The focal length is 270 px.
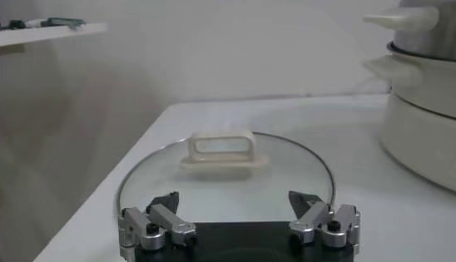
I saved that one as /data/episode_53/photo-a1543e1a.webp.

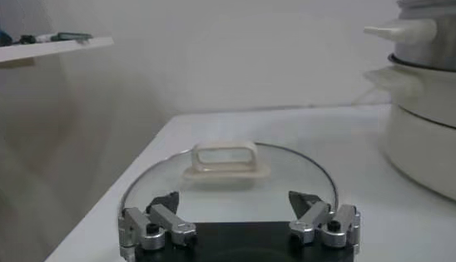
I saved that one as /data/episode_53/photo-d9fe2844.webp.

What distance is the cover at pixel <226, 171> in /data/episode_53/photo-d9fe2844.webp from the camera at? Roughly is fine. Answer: 14 inches.
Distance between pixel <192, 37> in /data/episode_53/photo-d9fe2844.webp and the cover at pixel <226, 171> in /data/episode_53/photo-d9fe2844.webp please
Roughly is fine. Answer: 16 inches.
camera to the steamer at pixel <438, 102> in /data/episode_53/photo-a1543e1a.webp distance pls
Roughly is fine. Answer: 12 inches.
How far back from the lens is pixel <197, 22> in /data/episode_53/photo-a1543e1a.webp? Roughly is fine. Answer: 25 inches.
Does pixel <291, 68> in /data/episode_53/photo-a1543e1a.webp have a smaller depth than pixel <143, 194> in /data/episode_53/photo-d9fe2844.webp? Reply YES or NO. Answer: NO.
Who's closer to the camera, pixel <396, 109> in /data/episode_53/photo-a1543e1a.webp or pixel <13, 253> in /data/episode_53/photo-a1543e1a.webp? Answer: Pixel <396, 109> in /data/episode_53/photo-a1543e1a.webp.
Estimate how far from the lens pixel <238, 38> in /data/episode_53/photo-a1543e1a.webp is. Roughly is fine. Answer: 25 inches.
